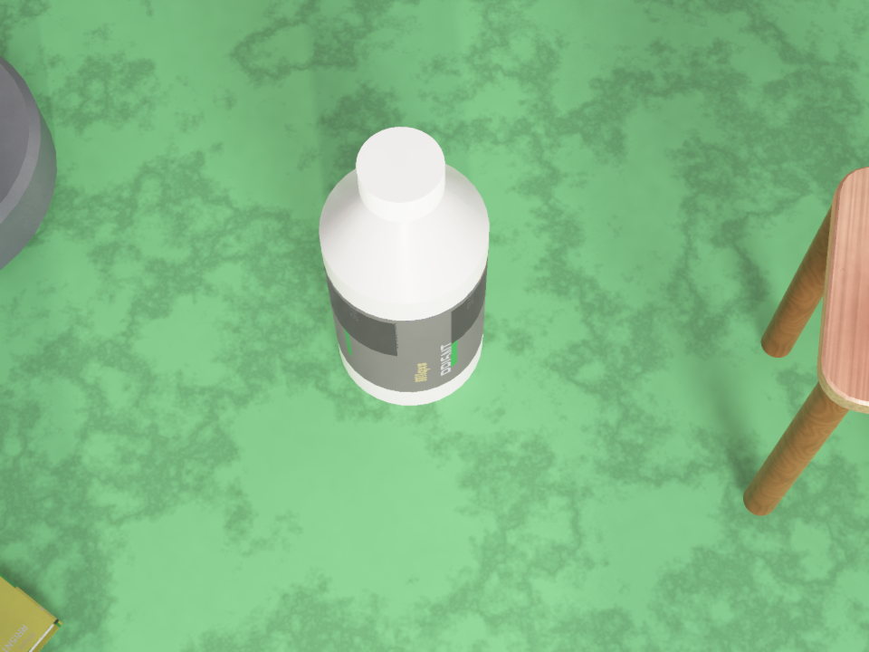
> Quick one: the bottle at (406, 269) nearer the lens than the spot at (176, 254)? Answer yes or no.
yes
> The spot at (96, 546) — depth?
From where the picture was taken, the spot at (96, 546) is about 540 mm away.
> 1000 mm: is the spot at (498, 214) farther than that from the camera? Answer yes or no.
no
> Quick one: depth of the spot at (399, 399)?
From the look of it, the spot at (399, 399) is 559 mm from the camera.
